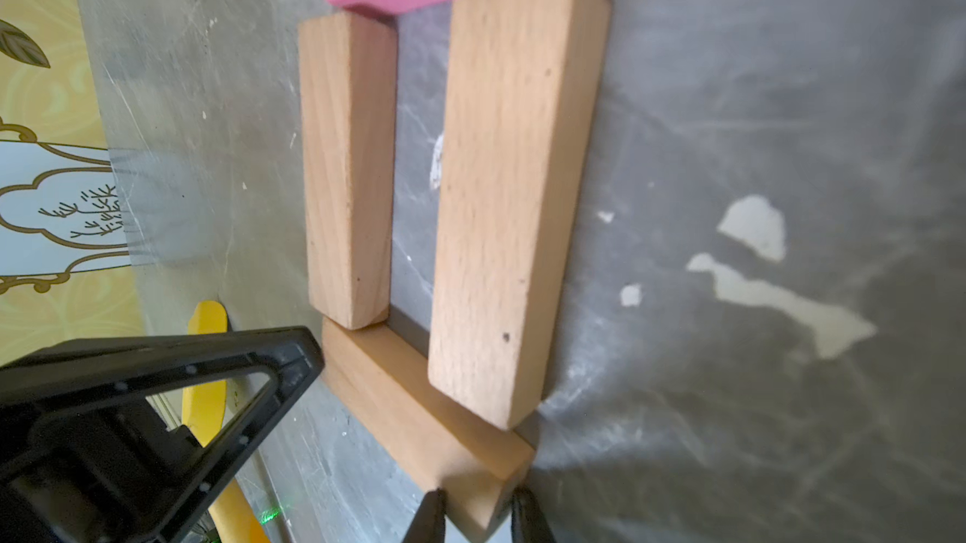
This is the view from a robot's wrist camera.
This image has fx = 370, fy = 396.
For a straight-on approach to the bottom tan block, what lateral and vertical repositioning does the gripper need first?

left 0.2 inches and up 0.7 inches

